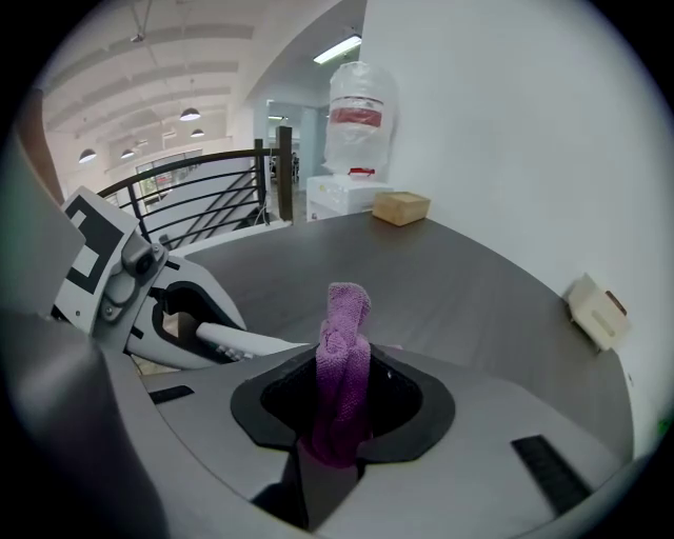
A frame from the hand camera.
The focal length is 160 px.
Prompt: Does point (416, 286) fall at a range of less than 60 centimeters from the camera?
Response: Yes

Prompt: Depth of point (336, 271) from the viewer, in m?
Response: 0.273 meters

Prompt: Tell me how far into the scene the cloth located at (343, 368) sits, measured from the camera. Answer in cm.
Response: 7.9 centimeters

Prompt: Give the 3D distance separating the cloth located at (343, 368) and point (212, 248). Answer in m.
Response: 0.370 meters

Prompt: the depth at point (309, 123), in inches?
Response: 116.2 inches

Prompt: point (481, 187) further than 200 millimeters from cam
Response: Yes

